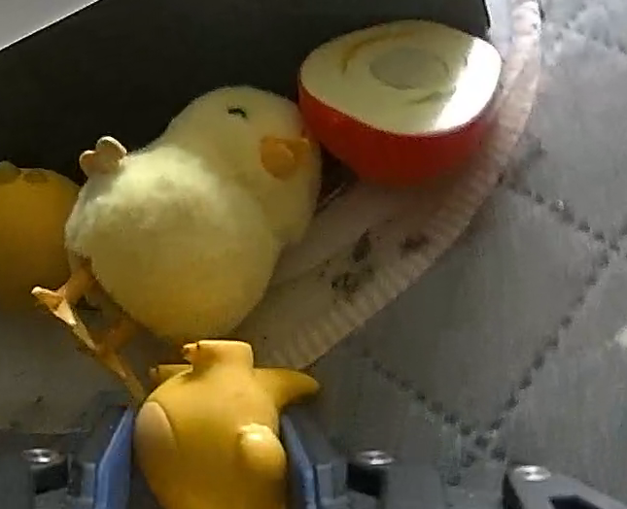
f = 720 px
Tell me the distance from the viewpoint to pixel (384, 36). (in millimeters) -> 204mm
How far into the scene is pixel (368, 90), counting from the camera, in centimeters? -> 18.9cm
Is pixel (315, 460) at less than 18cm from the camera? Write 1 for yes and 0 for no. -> 1
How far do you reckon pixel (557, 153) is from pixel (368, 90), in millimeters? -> 54mm
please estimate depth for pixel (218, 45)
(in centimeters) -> 21.1cm
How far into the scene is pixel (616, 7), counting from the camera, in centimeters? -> 20.3cm
